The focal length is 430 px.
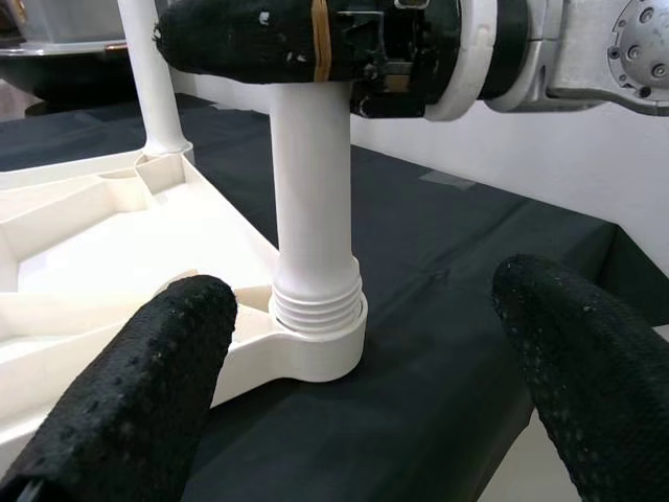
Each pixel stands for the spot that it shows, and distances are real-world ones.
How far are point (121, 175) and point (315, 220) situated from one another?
30.3 cm

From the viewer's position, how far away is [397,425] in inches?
8.64

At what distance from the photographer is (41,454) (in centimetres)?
5.2

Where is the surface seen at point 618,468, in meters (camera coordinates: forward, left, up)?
(0.061, -0.041, -0.032)

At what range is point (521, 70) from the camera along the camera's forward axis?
0.162 metres

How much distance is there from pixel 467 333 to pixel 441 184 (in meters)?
0.262

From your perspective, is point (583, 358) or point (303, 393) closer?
point (583, 358)

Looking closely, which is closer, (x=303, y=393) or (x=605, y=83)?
(x=605, y=83)

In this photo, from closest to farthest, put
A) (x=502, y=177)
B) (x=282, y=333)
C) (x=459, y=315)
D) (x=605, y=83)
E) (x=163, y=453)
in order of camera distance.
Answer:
(x=163, y=453)
(x=605, y=83)
(x=282, y=333)
(x=459, y=315)
(x=502, y=177)

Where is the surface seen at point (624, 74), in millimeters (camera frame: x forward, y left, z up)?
(153, -104, 64)

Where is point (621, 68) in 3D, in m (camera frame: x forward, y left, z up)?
(0.152, -0.103, 0.066)

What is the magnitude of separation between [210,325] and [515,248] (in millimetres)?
353

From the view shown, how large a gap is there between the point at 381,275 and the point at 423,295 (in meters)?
0.039

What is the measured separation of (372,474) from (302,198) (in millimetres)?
134

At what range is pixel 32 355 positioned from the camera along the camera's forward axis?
19.6 cm

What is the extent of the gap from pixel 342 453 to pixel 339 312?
7.0 centimetres

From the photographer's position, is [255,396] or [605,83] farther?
[255,396]

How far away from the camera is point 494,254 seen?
1.223ft

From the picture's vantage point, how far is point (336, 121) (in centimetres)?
17.8

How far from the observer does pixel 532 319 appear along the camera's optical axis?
0.084 meters

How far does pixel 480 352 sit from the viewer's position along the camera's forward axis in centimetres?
26.9

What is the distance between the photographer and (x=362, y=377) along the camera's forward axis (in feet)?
0.810

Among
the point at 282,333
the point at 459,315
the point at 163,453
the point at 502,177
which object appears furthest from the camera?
the point at 502,177
